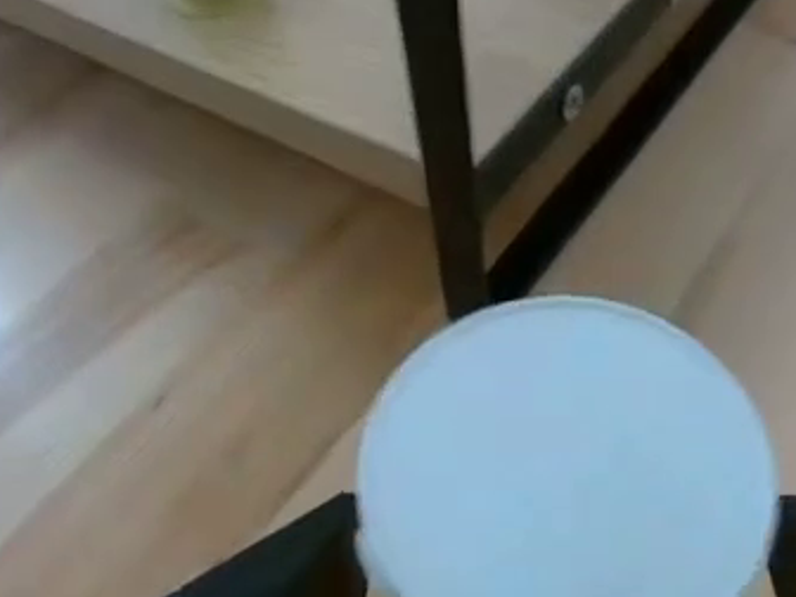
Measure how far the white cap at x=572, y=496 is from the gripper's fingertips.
3.0 cm.

